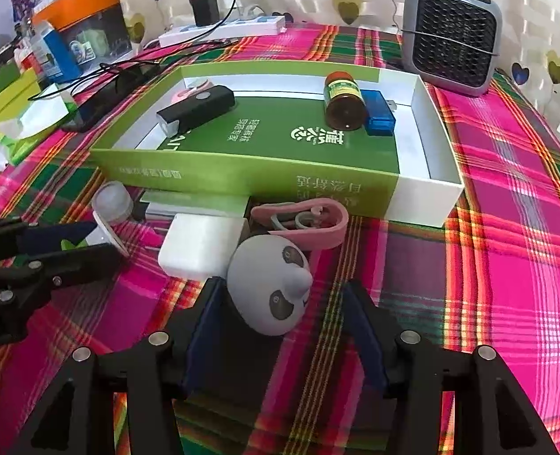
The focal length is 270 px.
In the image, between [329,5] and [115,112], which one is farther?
[329,5]

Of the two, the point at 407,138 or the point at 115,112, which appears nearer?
the point at 407,138

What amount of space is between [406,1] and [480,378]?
332 mm

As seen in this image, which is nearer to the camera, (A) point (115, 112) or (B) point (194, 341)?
(B) point (194, 341)

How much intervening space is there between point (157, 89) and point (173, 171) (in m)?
0.125

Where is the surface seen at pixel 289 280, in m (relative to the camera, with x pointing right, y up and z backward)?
(0.004, -0.021, -0.107)

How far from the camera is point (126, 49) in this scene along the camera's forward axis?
0.462m

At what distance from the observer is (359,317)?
0.091 metres

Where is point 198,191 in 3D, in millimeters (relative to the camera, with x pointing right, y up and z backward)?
(-50, 22, -162)

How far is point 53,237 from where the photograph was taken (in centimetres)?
12.4

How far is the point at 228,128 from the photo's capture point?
0.208m

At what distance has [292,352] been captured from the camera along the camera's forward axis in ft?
0.367

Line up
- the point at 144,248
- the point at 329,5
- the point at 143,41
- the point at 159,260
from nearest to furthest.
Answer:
the point at 159,260, the point at 144,248, the point at 329,5, the point at 143,41

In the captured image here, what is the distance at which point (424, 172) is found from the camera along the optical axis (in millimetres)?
167

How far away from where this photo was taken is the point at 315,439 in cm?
8.7

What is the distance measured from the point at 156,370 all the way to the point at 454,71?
34.7cm

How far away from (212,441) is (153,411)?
0.203ft

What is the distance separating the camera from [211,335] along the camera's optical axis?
0.093m

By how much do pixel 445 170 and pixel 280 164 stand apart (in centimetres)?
9.9

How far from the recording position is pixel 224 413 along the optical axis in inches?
3.78

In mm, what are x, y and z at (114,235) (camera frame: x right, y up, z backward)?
(-94, -6, -136)

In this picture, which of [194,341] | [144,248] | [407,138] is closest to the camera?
[194,341]

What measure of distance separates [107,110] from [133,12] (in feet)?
1.125
